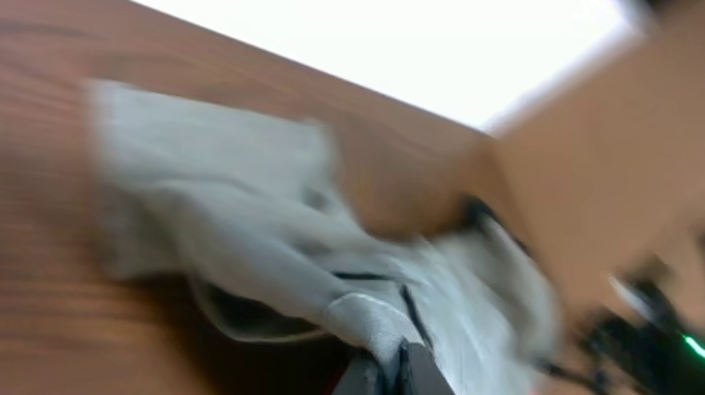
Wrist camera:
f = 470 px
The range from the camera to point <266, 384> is 0.38 m.
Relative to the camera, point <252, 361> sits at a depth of 0.39 m.
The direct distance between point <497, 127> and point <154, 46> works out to 0.73 m.
